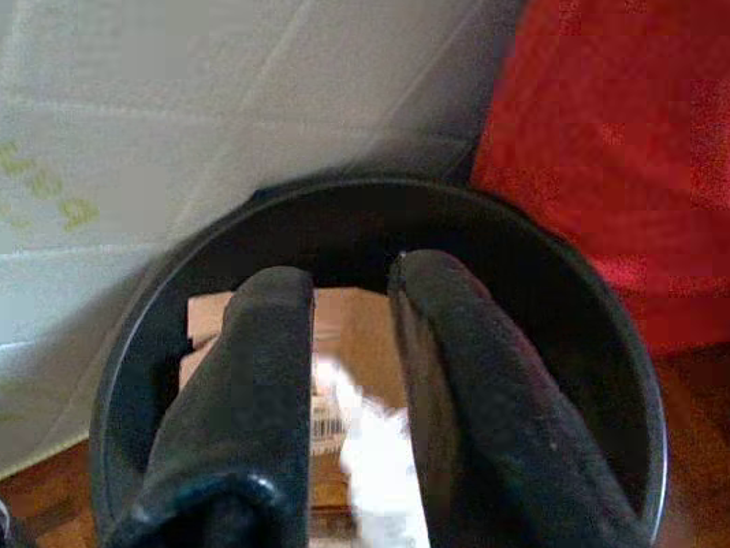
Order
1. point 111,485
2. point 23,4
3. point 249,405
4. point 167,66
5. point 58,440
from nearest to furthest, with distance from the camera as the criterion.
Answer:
point 249,405, point 23,4, point 167,66, point 111,485, point 58,440

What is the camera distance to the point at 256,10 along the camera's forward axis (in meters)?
0.226

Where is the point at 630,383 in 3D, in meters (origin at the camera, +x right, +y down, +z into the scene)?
(0.134, 0.055, 0.286)

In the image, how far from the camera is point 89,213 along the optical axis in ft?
0.915

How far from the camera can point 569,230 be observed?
1.058 ft

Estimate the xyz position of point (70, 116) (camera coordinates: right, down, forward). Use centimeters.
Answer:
(-12.3, -6.5, 22.4)

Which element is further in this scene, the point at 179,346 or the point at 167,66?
the point at 179,346

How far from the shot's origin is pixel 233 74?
0.250 meters

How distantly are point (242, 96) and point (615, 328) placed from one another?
222 millimetres

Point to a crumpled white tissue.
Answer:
(373,476)

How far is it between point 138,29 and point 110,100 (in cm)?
3.6

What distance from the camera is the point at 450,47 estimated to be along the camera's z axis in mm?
312

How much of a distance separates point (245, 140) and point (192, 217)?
6.4 cm

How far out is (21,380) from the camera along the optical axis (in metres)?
0.390

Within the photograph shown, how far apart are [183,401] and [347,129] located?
0.287m

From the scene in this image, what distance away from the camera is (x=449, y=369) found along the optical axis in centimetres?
6.5

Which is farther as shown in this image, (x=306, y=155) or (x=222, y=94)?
(x=306, y=155)

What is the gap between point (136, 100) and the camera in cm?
23.3
